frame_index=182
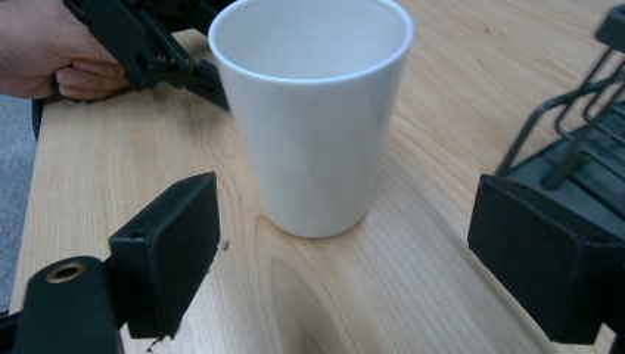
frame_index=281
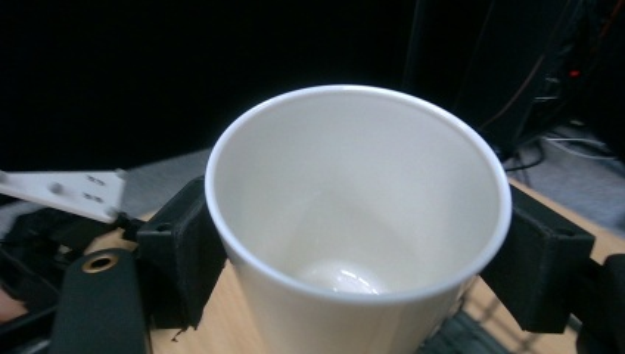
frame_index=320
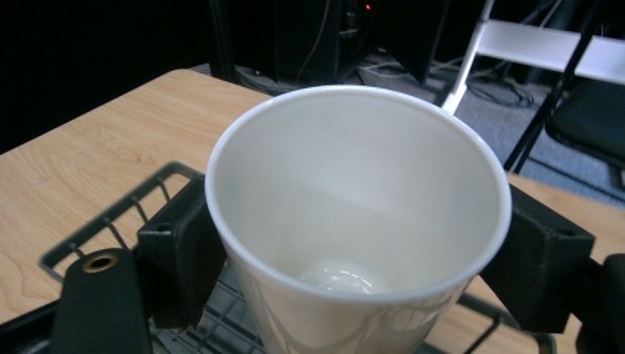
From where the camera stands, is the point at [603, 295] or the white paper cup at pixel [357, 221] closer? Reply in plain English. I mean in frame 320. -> Of the point at [603, 295] and the white paper cup at pixel [357, 221], the one in front from the camera's view is the point at [603, 295].
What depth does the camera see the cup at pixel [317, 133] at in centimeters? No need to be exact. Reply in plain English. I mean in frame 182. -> The camera's distance to the cup at pixel [317, 133] comes out to 11 cm.
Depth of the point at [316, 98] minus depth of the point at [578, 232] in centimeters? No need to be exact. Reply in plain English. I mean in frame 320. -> Along the optical axis, the point at [316, 98] lies beyond the point at [578, 232] by 3 cm.
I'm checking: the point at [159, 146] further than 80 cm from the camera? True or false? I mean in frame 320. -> false
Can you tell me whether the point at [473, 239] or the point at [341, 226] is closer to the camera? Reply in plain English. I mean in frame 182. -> Between the point at [473, 239] and the point at [341, 226], the one that comes first in depth is the point at [473, 239].
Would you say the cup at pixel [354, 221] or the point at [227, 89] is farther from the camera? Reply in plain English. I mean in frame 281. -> Given the cup at pixel [354, 221] and the point at [227, 89], the farther one from the lens is the point at [227, 89].
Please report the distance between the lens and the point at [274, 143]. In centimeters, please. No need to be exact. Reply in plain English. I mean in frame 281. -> Looking through the camera, the point at [274, 143] is about 10 cm away.
